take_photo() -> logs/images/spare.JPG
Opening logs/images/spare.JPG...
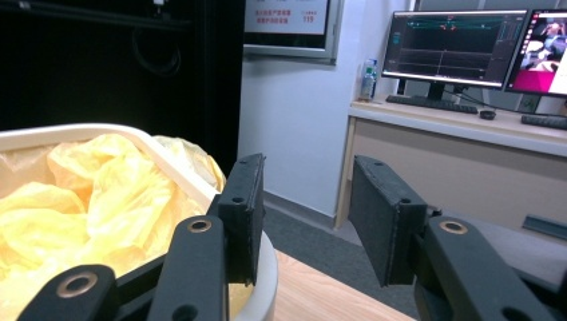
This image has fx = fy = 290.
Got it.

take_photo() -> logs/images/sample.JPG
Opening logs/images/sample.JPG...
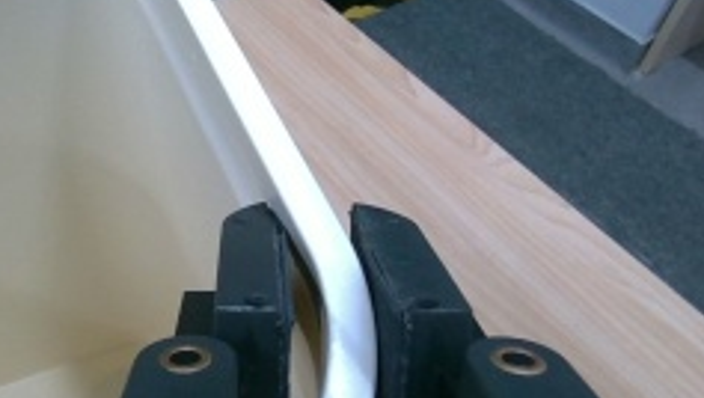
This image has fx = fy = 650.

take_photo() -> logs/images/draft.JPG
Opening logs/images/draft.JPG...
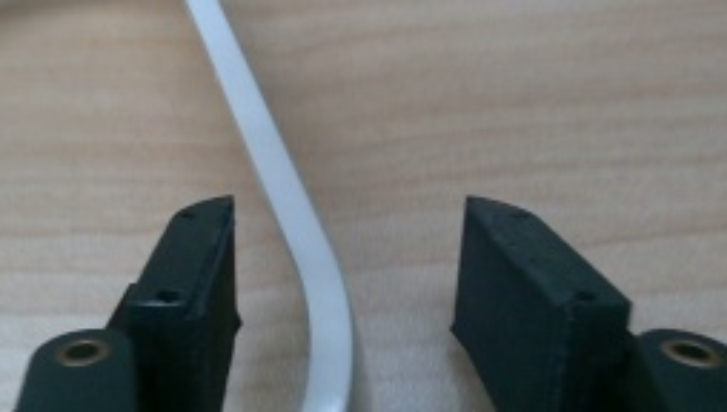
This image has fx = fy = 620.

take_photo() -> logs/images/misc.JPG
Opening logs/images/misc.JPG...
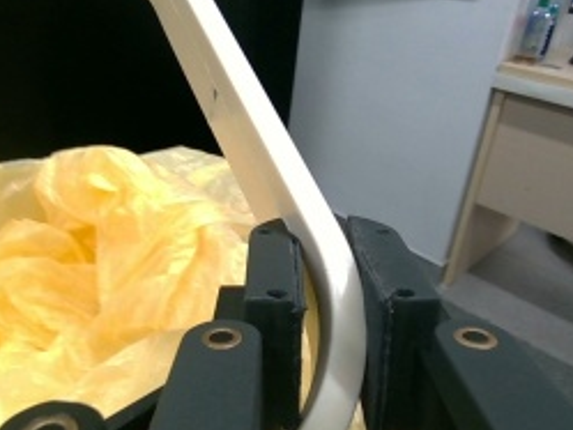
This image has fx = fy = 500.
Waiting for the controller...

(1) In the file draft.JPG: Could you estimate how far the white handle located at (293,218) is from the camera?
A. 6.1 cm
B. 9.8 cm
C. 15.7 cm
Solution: B. 9.8 cm
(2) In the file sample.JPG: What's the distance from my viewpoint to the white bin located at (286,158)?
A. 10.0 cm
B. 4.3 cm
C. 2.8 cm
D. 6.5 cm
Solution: A. 10.0 cm
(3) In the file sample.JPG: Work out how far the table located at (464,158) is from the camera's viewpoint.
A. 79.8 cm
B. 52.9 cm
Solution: B. 52.9 cm
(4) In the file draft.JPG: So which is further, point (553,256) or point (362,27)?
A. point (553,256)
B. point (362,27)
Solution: B. point (362,27)
